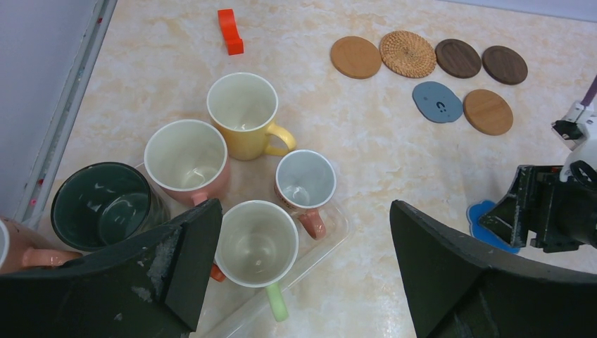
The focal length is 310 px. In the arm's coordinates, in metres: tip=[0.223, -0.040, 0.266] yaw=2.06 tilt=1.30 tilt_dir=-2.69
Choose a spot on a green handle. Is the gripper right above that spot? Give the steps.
Green handle: at (272, 289)
Spot straight below the gripper: (277, 263)
Offset right in the picture ≈ -0.006 m
Offset up in the picture ≈ -0.028 m
Picture right, in the arm's axes = (cos(yaw), sin(yaw)) = (cos(2.06), sin(2.06)) = (-0.470, 0.883)
Picture up, in the arm's axes = (-sin(yaw), cos(yaw)) = (-0.883, -0.470)
Move = offset right · picture right + offset up · picture up = -0.006 · (-0.470, 0.883) + (-0.028) · (-0.883, -0.470) = (0.028, 0.008) m
Target = tip + move = (0.223, -0.040) + (0.028, 0.008) = (0.251, -0.032) m
Length of the move = √(0.028² + 0.008²) = 0.029 m
Lined up (within 0.02 m)? 0.029 ≥ 0.02, so no
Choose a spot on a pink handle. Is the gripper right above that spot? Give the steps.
Pink handle: at (312, 222)
Spot straight below the gripper: (277, 263)
Offset right in the picture ≈ 0.036 m
Offset up in the picture ≈ 0.043 m
Picture right, in the arm's axes = (cos(yaw), sin(yaw)) = (cos(2.06), sin(2.06)) = (-0.470, 0.883)
Picture up, in the arm's axes = (-sin(yaw), cos(yaw)) = (-0.883, -0.470)
Move = offset right · picture right + offset up · picture up = 0.036 · (-0.470, 0.883) + 0.043 · (-0.883, -0.470) = (-0.055, 0.012) m
Target = tip + move = (0.223, -0.040) + (-0.055, 0.012) = (0.168, -0.028) m
Length of the move = √((-0.055)² + 0.012²) = 0.056 m
Lined up (within 0.02 m)? 0.056 ≥ 0.02, so no
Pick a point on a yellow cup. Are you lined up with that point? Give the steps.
Yellow cup: at (241, 95)
Spot straight below the gripper: (277, 263)
Offset right in the picture ≈ -0.056 m
Offset up in the picture ≈ 0.200 m
Picture right, in the arm's axes = (cos(yaw), sin(yaw)) = (cos(2.06), sin(2.06)) = (-0.470, 0.883)
Picture up, in the arm's axes = (-sin(yaw), cos(yaw)) = (-0.883, -0.470)
Move = offset right · picture right + offset up · picture up = -0.056 · (-0.470, 0.883) + 0.200 · (-0.883, -0.470) = (-0.150, -0.143) m
Target = tip + move = (0.223, -0.040) + (-0.150, -0.143) = (0.073, -0.183) m
Length of the move = √((-0.150)² + (-0.143)²) = 0.207 m
Lined up (within 0.02 m)? 0.207 ≥ 0.02, so no
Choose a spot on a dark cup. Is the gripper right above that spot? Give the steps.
Dark cup: at (108, 207)
Spot straight below the gripper: (277, 263)
Offset right in the picture ≈ -0.203 m
Offset up in the picture ≈ 0.063 m
Picture right, in the arm's axes = (cos(yaw), sin(yaw)) = (cos(2.06), sin(2.06)) = (-0.470, 0.883)
Picture up, in the arm's axes = (-sin(yaw), cos(yaw)) = (-0.883, -0.470)
Move = offset right · picture right + offset up · picture up = -0.203 · (-0.470, 0.883) + 0.063 · (-0.883, -0.470) = (0.040, -0.209) m
Target = tip + move = (0.223, -0.040) + (0.040, -0.209) = (0.263, -0.249) m
Length of the move = √(0.040² + (-0.209)²) = 0.213 m
Lined up (within 0.02 m)? 0.213 ≥ 0.02, so no
